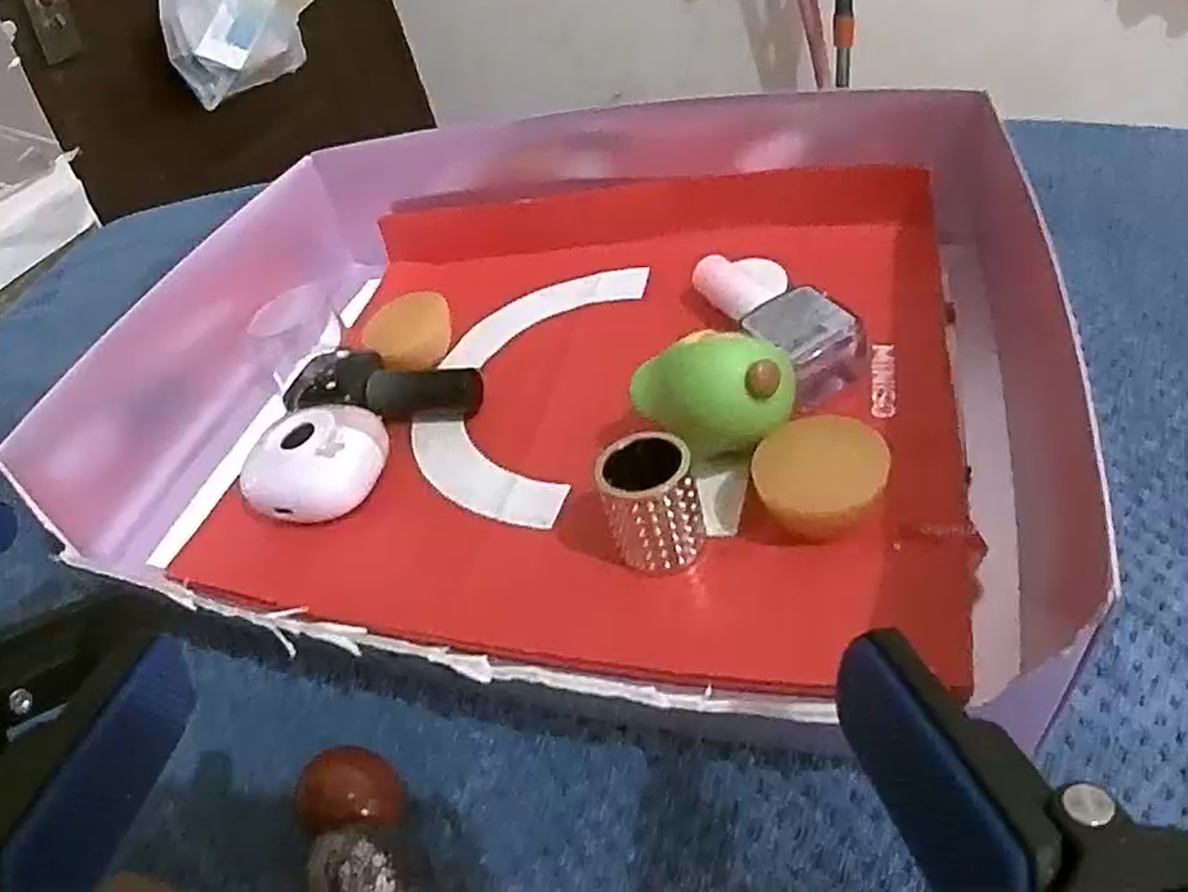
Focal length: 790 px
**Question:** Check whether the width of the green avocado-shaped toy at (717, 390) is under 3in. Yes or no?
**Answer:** yes

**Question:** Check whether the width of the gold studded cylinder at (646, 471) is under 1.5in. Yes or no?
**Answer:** yes

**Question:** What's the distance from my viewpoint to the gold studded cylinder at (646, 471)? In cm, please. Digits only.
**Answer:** 21.0

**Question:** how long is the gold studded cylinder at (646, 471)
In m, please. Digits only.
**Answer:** 0.038

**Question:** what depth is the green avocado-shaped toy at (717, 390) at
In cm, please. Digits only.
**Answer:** 20.7

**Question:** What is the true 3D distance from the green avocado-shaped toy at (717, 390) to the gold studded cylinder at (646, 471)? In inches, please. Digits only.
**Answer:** 1.1

